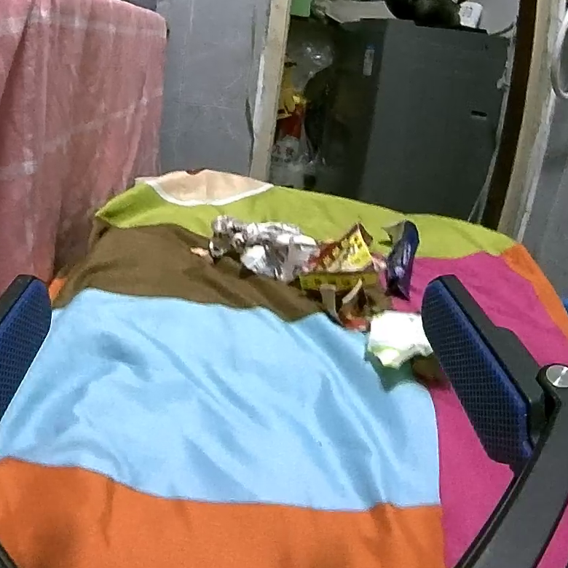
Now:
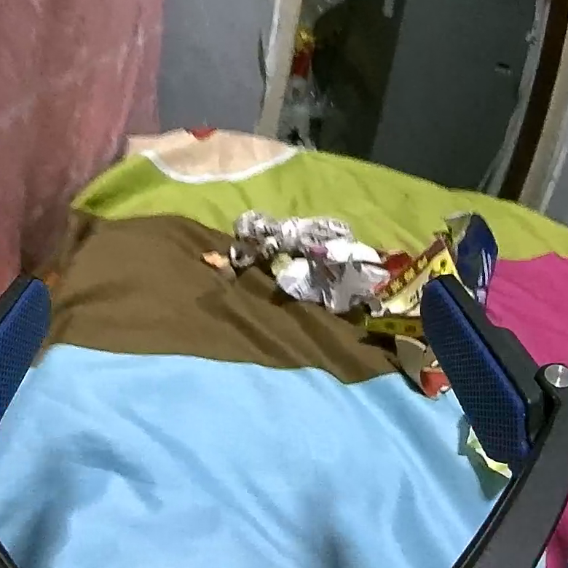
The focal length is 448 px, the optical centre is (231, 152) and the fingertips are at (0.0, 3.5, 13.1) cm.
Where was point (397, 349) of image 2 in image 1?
[322, 296]
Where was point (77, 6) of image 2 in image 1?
[98, 72]
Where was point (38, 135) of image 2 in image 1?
[70, 163]
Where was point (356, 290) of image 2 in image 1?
[297, 263]
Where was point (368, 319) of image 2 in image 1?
[302, 277]
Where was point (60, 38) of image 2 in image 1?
[86, 95]
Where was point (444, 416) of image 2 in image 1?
[357, 340]
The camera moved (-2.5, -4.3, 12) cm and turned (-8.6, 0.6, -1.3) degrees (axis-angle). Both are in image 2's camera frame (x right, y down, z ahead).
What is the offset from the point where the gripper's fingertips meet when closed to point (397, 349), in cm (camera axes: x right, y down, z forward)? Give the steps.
Same point in image 1: (322, 296)
Lens distortion: too large to triangulate
Estimated depth ≈ 21.7 cm
Right of the camera ≈ 9.1 cm
Down from the camera ≈ 10.8 cm
From the fingertips = (right, down, depth) − fingertips = (9.1, 10.8, 21.7) − (0.0, 3.5, 13.1) = (9.1, 7.3, 8.6) cm
Would closing now pinch that exact spot? no
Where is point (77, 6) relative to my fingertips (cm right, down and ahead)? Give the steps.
Same point in image 1: (98, 72)
Lens distortion: too large to triangulate
Estimated depth ≈ 31.4 cm
Right of the camera ≈ -11.8 cm
Down from the camera ≈ -11.1 cm
From the fingertips = (right, down, depth) − fingertips = (-11.8, -11.1, 31.4) − (0.0, 3.5, 13.1) = (-11.8, -14.6, 18.3) cm
Would closing now pinch that exact spot? no
